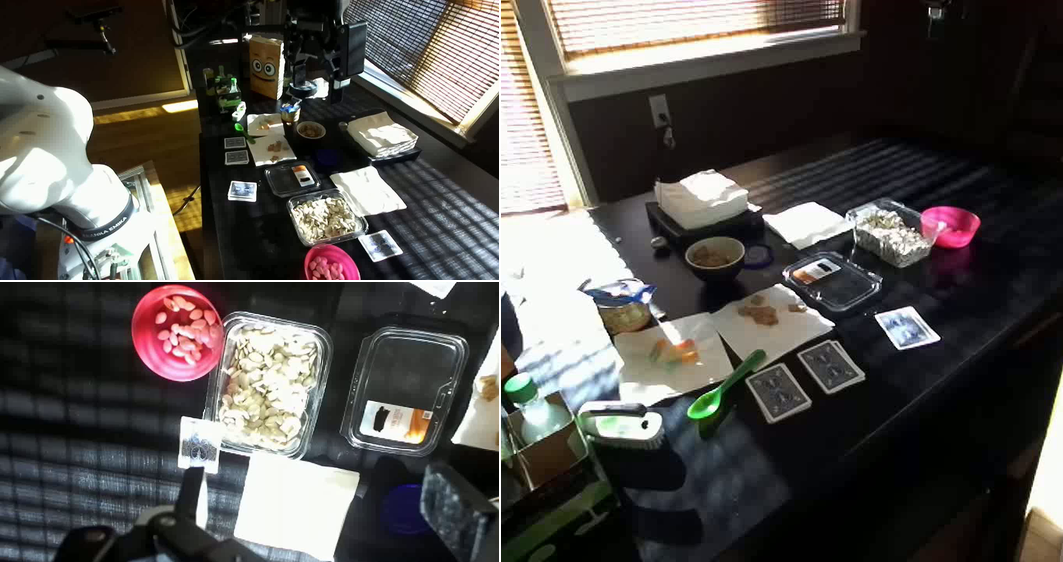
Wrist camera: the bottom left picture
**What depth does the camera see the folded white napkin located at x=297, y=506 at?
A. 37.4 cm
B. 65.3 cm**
B. 65.3 cm

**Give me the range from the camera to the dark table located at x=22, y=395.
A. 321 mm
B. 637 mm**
B. 637 mm

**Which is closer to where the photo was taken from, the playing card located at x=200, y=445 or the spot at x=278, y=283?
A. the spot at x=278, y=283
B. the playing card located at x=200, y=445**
A. the spot at x=278, y=283

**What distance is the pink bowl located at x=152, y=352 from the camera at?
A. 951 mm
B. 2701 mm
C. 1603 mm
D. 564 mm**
D. 564 mm

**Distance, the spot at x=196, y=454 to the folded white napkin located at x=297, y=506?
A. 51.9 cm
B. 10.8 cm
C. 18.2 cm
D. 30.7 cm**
C. 18.2 cm

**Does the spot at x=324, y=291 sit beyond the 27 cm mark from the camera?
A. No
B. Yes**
B. Yes

